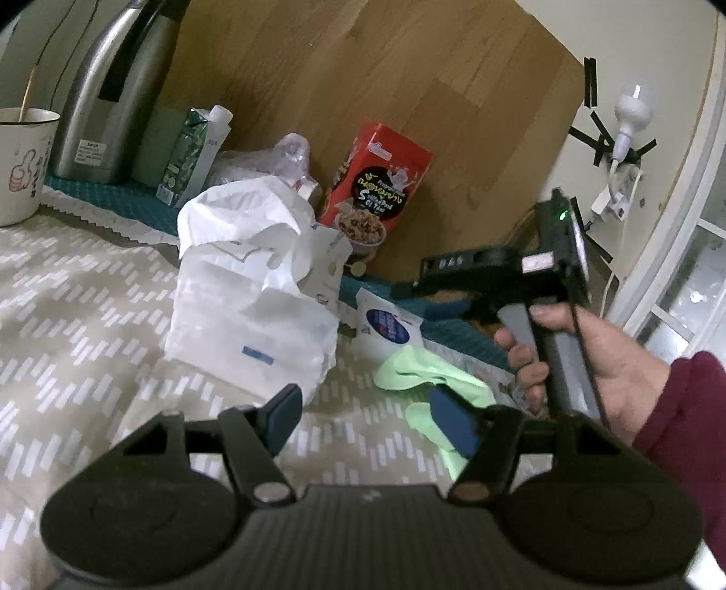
Q: Which has the larger depth value, the spot at (581,457) or the spot at (213,145)?
A: spot at (213,145)
Q: Find the distance between the spot at (445,553) and the camera. Give it in inches. Leave out the unit.
A: 1.7
Q: Find the distance between the spot at (450,58) and the camera. Give it in inches. Leave out the unit.
A: 15.4
Q: Distance from camera to the spot at (437,332) minus distance to the spot at (227,265): what is it (inches)? Leave out the unit.
A: 10.3
Q: What distance separates the spot at (332,37) from the camera (inches)? Leave out the unit.
A: 14.1
Q: Q: distance between the spot at (437,332) and the spot at (445,553) (inches)? Leave out the unit.
A: 14.5
Q: What is the true 3D distance from the spot at (227,265) to the spot at (332,37) (inches)? Leave out the unit.
A: 16.7
